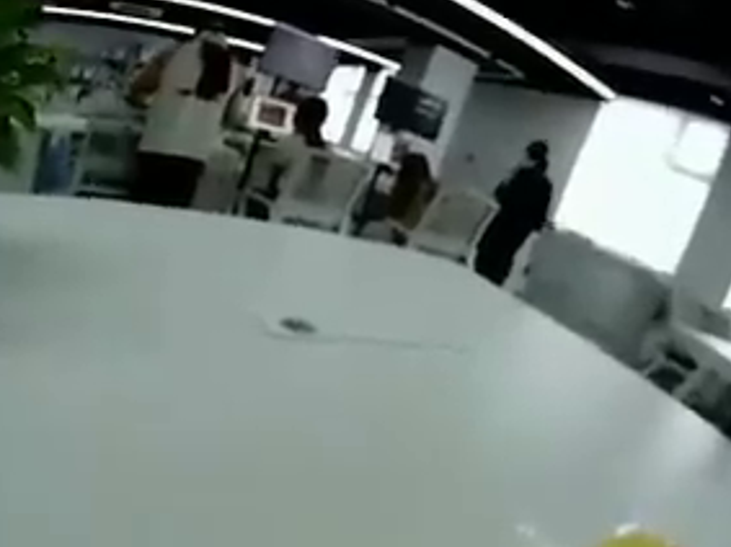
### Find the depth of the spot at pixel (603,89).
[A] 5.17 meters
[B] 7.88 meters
A

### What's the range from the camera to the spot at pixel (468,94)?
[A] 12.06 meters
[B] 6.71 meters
B

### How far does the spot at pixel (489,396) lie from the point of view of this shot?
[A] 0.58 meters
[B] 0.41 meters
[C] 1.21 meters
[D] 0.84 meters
A

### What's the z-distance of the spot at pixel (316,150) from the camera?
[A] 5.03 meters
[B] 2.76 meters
B

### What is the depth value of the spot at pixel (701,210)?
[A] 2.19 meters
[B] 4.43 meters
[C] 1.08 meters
B

